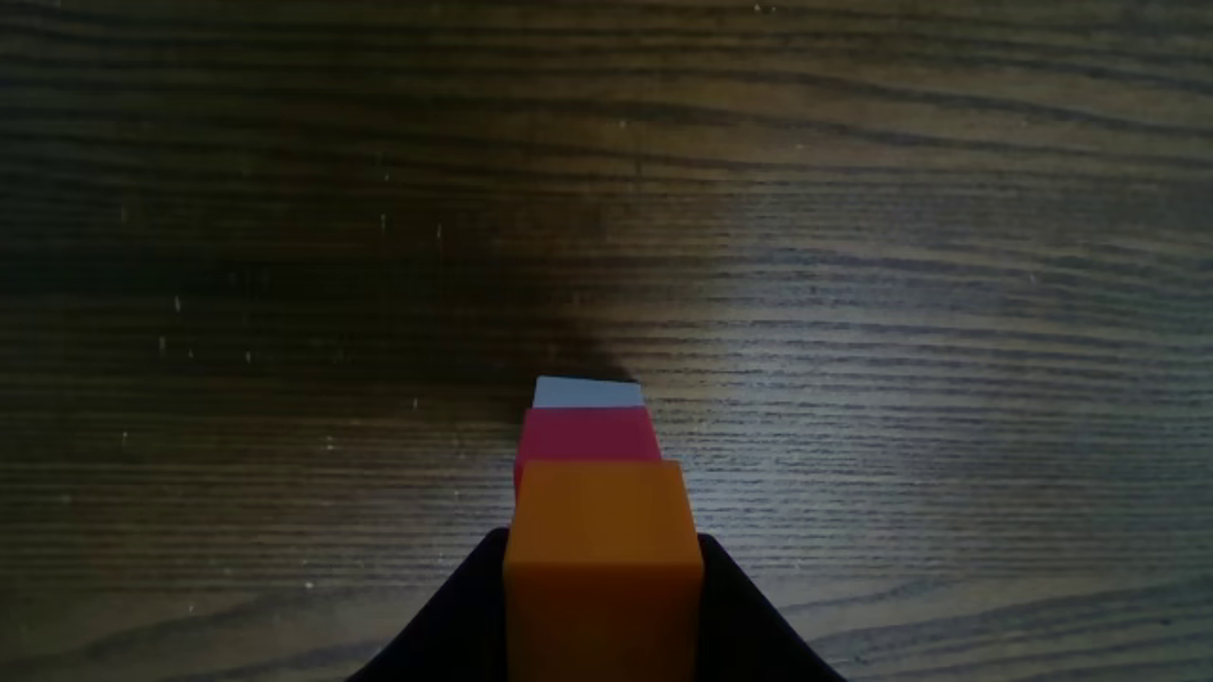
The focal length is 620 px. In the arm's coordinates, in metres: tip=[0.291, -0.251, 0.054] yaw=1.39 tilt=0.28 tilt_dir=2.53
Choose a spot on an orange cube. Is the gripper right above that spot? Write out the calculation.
Orange cube: pixel (601, 531)
Spot straight below the gripper: (594, 569)
Error right in the picture ≈ 0.001 m
Error up in the picture ≈ 0.013 m
Picture right, in the arm's axes = (cos(yaw), sin(yaw)) = (cos(1.39), sin(1.39)) = (0.180, 0.984)
Picture up, in the arm's axes = (-sin(yaw), cos(yaw)) = (-0.984, 0.180)
Move = error right · picture right + error up · picture up = 0.001 · (0.180, 0.984) + 0.013 · (-0.984, 0.180) = (-0.013, 0.003) m
New position = tip + move = (0.291, -0.251) + (-0.013, 0.003) = (0.278, -0.248) m
Distance to move = √((-0.013)² + 0.003²) = 0.013 m
Lined up (within 0.02 m)? 0.013 < 0.02, so yes
